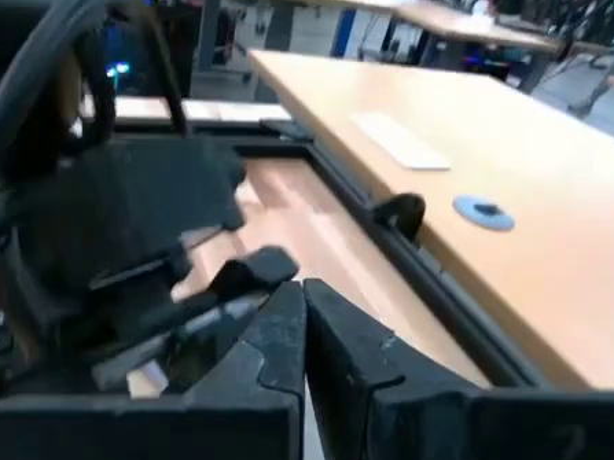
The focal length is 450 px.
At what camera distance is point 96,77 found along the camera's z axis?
0.141m

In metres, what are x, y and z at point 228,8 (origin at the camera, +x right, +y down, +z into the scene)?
(-0.627, -1.755, 3.508)

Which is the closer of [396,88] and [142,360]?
[142,360]

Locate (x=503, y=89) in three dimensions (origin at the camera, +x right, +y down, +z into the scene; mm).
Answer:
(497, -358, 1206)

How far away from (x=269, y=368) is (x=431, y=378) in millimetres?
23

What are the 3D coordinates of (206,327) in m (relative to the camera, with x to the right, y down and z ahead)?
(-0.040, 0.039, 0.176)

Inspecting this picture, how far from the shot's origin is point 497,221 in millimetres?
570

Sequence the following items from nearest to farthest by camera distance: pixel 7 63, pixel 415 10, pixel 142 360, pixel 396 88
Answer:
1. pixel 7 63
2. pixel 142 360
3. pixel 396 88
4. pixel 415 10

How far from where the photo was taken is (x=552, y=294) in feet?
1.546

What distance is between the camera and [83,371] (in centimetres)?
13.2

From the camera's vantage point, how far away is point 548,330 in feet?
1.384

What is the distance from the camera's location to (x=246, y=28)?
363.0 centimetres

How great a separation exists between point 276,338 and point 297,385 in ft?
0.045

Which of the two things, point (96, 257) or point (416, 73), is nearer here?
point (96, 257)

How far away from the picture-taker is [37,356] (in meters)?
0.132

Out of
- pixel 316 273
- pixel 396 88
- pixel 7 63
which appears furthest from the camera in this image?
pixel 396 88

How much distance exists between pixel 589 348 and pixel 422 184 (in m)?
0.273

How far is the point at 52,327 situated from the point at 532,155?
0.842 metres

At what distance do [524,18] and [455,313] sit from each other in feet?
10.672

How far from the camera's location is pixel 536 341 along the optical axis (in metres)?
0.411

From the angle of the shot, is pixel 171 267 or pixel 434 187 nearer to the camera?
pixel 171 267

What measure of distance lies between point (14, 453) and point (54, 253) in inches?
4.29

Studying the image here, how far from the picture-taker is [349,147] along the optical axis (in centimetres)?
65.6
